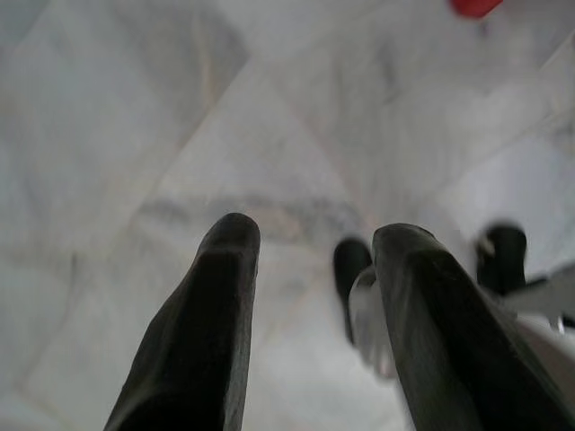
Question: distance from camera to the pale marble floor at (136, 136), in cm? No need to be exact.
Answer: 64

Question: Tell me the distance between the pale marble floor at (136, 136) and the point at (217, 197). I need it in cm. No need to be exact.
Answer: 18

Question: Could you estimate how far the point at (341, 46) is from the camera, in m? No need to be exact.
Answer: 0.62

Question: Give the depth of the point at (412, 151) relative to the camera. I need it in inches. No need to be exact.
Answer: 25

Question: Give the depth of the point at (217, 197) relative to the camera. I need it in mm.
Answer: 638

